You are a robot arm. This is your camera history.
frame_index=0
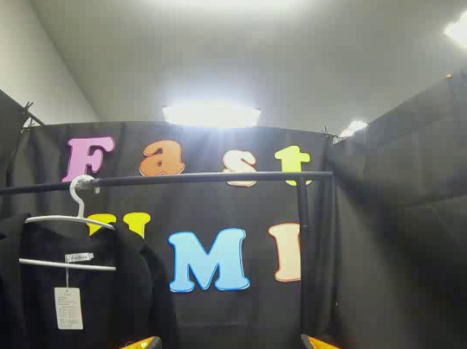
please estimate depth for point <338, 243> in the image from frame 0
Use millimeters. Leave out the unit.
1169
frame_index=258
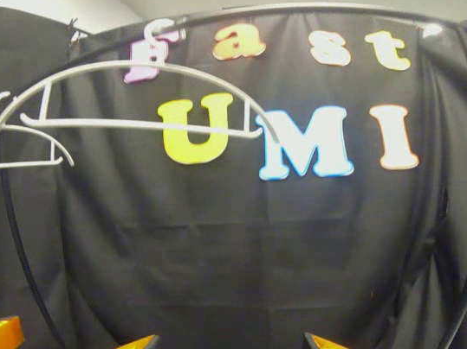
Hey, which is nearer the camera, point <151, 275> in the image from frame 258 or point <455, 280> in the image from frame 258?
point <455, 280> in the image from frame 258
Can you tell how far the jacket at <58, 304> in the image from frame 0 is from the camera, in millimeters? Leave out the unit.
384
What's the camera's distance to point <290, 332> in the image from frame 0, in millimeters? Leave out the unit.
983
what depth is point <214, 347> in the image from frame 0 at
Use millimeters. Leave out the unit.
919
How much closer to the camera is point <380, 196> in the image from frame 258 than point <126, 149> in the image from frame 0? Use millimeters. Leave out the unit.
473
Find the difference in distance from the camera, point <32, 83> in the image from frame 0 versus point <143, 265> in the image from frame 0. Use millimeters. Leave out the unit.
1299
